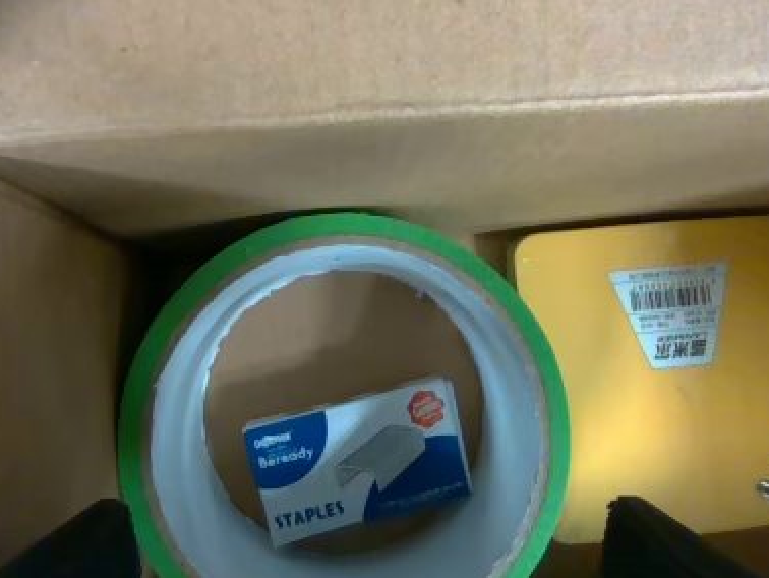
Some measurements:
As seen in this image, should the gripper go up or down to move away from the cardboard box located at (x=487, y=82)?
down

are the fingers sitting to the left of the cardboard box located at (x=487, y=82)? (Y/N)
Y.

